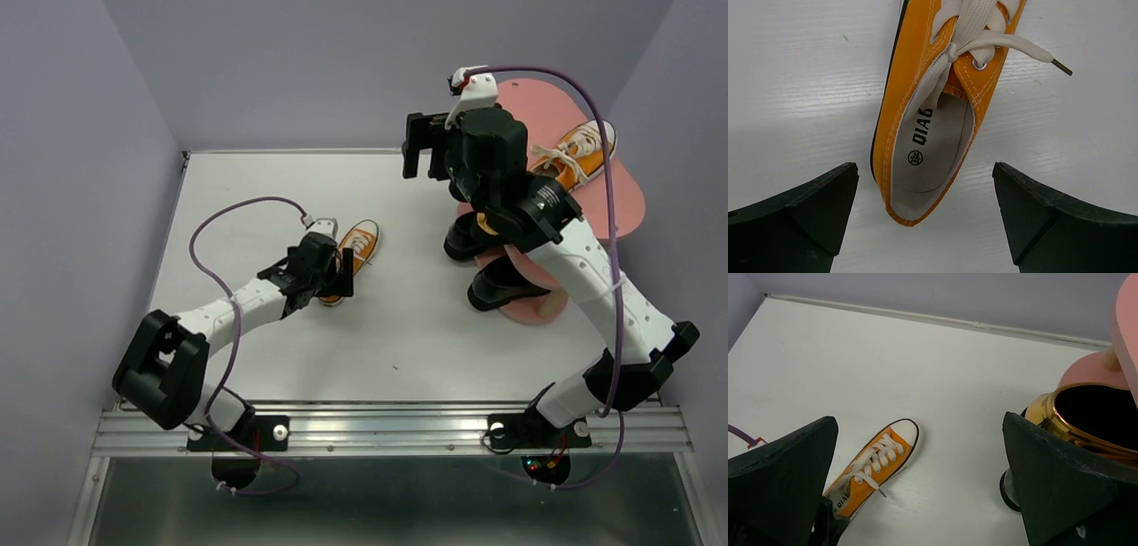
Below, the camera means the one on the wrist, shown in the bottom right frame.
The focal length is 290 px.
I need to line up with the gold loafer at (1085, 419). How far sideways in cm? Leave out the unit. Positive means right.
+15.8
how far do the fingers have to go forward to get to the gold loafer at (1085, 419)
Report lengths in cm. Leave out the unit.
7.1
